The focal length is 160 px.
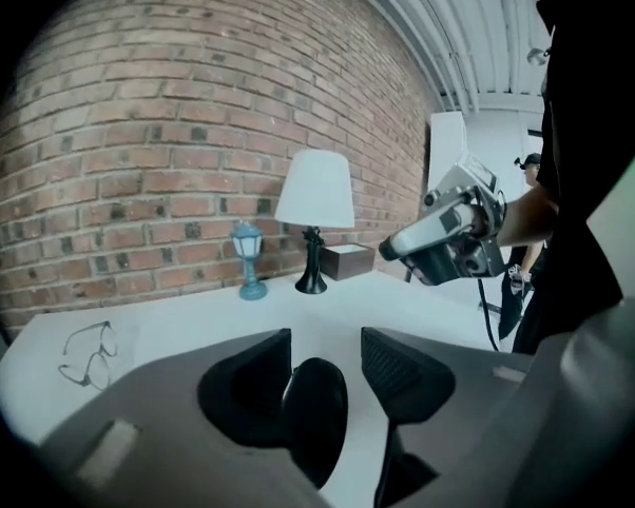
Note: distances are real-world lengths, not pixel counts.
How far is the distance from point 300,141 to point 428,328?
623 millimetres

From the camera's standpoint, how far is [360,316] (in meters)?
0.350

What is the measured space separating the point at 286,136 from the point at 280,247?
34.2 cm

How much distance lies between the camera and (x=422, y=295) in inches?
17.59

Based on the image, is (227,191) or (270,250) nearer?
(227,191)

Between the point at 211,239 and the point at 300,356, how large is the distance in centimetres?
34.6

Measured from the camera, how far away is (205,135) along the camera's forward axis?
0.281 meters

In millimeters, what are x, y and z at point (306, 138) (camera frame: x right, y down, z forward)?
(-38, -370, 443)

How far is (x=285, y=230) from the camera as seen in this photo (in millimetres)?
499

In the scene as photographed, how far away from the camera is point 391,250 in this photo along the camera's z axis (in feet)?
0.496

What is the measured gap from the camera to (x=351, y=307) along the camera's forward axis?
38.7 cm

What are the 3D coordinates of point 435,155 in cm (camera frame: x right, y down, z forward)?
(93.1, -78.4, 95.8)

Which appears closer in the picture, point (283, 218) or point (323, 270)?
point (283, 218)

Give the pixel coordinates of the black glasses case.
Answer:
[318, 413]

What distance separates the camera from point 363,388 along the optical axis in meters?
0.185

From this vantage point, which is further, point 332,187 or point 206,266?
point 206,266

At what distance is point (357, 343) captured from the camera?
0.273 meters

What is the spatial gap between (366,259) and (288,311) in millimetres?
365
